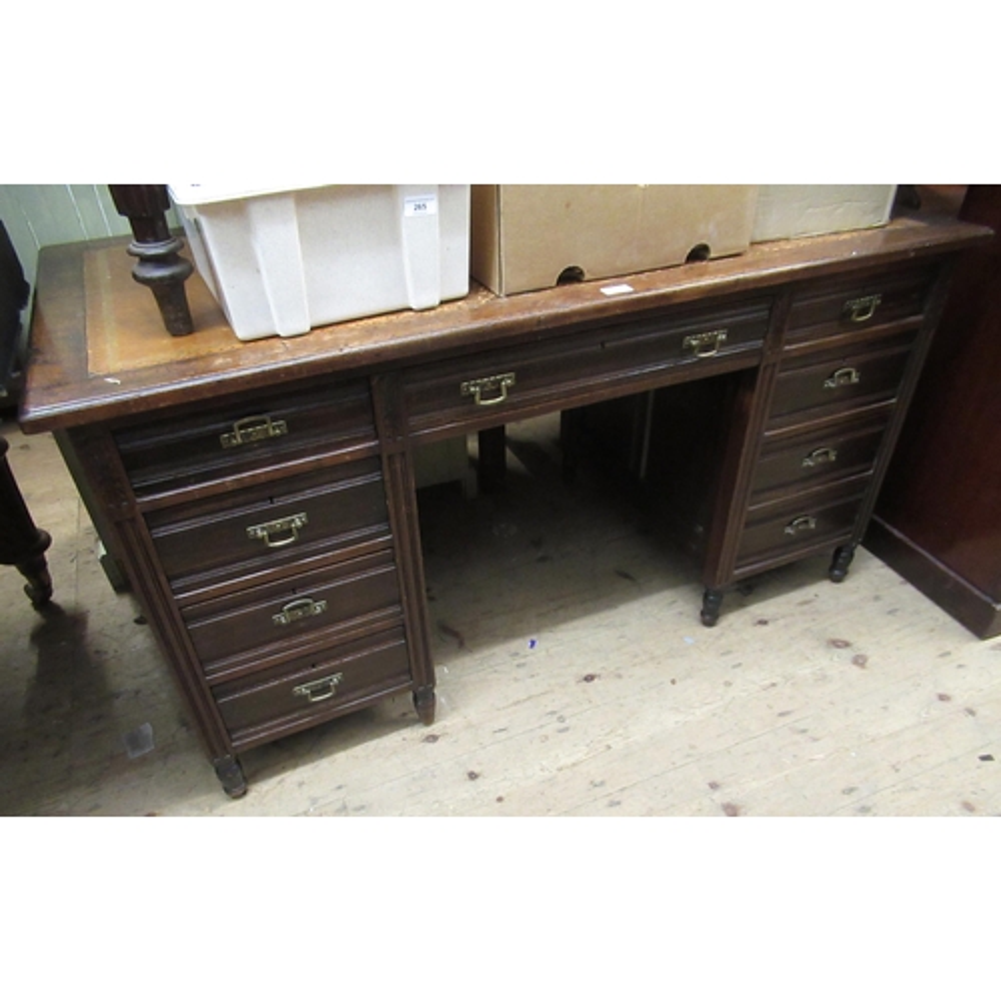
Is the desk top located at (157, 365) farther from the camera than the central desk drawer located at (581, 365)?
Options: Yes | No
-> No
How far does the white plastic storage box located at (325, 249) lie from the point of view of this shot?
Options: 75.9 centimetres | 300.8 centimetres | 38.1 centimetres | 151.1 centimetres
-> 151.1 centimetres
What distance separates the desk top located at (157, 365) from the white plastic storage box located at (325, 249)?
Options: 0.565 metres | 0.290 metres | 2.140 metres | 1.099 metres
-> 0.290 metres
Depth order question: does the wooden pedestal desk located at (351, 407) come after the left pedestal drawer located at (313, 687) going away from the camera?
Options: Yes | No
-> No
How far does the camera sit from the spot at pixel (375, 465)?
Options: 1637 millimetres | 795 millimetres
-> 1637 millimetres
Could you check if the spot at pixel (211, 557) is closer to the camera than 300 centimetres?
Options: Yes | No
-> Yes
